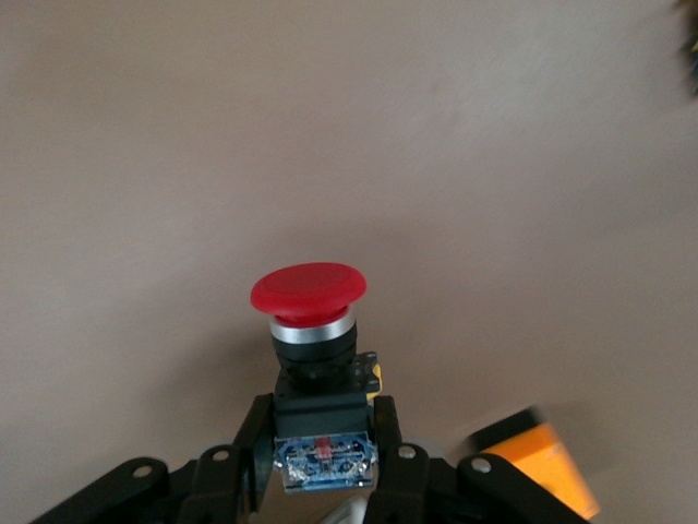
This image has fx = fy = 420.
Q1. Can you estimate how wide the red-capped button actually is?
[A] 1.4 in
[B] 2.7 in
A1. [A] 1.4 in

Q2. At what distance from the camera does the red-capped button appear?
[A] 10.3 in
[B] 2.6 in
[C] 1.3 in
[D] 5.2 in
A2. [D] 5.2 in

